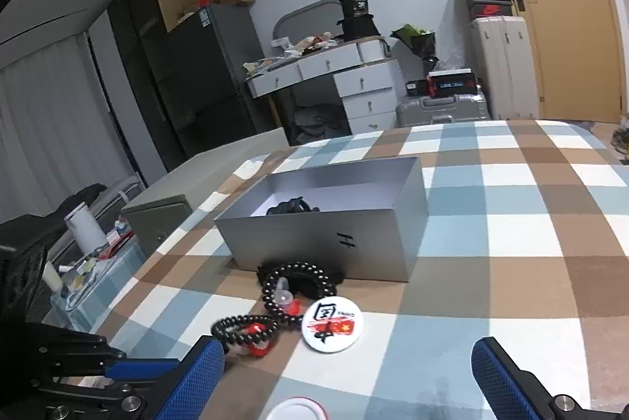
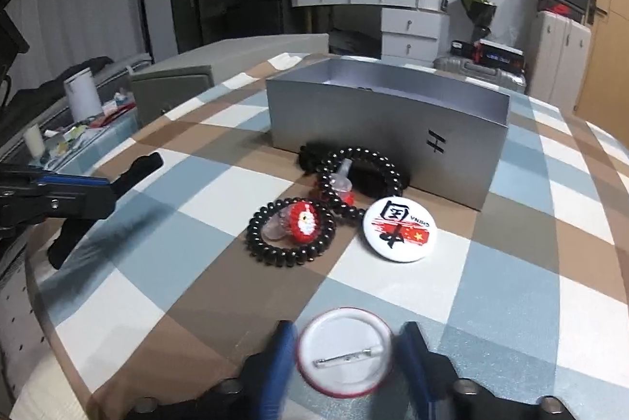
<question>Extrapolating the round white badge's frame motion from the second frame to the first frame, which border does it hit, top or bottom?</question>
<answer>bottom</answer>
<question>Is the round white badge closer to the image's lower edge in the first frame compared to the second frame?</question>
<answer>yes</answer>
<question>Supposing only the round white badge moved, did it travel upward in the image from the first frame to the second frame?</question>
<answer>yes</answer>
